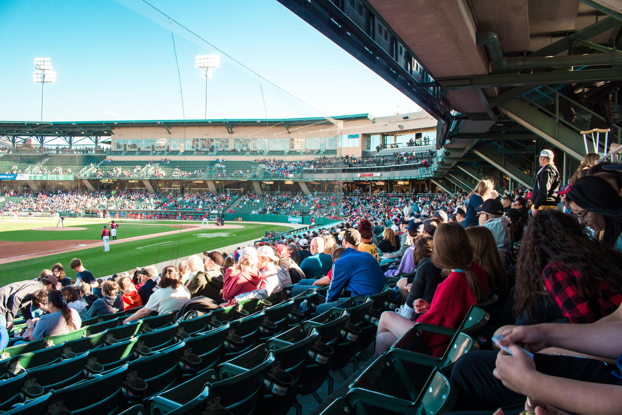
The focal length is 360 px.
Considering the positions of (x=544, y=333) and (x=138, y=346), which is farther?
(x=138, y=346)

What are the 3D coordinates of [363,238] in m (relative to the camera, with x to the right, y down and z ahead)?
(0.80, 0.47, 5.41)

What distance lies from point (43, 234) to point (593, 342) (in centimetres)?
2608

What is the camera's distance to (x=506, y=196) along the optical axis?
380 inches

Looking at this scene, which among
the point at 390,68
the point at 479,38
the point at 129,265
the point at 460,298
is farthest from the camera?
the point at 129,265

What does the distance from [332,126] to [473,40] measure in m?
15.4

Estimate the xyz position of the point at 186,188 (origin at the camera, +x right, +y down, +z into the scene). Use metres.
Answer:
(-5.07, -0.78, 14.51)

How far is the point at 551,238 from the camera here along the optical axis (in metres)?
2.12

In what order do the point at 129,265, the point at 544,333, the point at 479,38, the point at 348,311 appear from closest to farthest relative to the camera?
the point at 544,333 → the point at 348,311 → the point at 479,38 → the point at 129,265

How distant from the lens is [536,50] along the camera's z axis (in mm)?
7277

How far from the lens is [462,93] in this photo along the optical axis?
7.91 m

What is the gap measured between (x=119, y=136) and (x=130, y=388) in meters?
12.2

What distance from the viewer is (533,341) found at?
144cm

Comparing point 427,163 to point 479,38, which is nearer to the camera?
point 479,38

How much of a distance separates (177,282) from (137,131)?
966 centimetres

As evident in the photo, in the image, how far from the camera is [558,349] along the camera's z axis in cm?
170

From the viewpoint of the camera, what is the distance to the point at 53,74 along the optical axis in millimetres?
8602

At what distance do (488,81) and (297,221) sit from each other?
23.0 metres

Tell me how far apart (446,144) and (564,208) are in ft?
37.6

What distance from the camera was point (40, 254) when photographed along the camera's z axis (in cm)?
1427

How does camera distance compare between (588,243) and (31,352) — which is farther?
(31,352)

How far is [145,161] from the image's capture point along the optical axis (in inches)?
514

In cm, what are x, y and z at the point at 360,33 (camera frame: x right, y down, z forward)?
(75, -265, 545)
